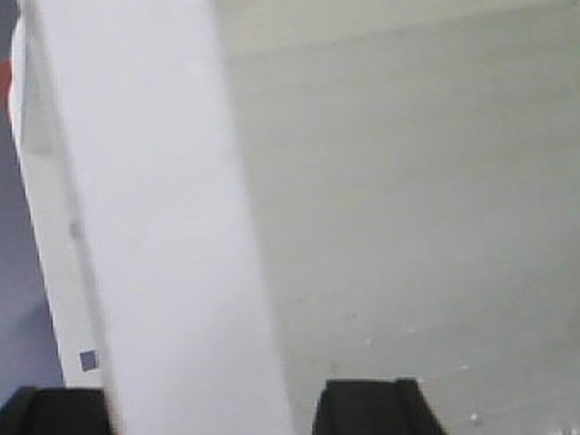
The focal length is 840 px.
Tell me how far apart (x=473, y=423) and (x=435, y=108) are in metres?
0.127

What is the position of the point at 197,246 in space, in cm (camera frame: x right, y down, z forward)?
(-1.0, 0.3, 8.5)

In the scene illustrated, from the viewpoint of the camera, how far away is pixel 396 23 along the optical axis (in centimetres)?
32.8

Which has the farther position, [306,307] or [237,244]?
[306,307]

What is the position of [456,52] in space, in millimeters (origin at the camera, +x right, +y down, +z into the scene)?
(65, -66, 343)

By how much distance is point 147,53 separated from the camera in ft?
0.282

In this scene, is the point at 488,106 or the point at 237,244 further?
the point at 488,106

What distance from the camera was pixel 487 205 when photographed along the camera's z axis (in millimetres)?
344

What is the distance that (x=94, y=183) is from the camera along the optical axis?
3.31 inches

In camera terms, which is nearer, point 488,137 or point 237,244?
point 237,244

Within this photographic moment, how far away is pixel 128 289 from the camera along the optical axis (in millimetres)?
84

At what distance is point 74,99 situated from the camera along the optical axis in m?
0.084

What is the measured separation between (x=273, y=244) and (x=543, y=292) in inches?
4.41

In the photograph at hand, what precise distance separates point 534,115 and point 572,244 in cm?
5.5

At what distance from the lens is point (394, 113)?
13.16 inches

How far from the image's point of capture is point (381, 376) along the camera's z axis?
33.3 cm

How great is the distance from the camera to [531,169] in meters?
0.350

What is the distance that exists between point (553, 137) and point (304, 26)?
0.117 m

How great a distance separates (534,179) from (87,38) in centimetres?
29.0

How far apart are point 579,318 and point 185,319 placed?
11.72 inches

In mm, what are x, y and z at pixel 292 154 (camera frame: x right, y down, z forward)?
(1, -24, 326)
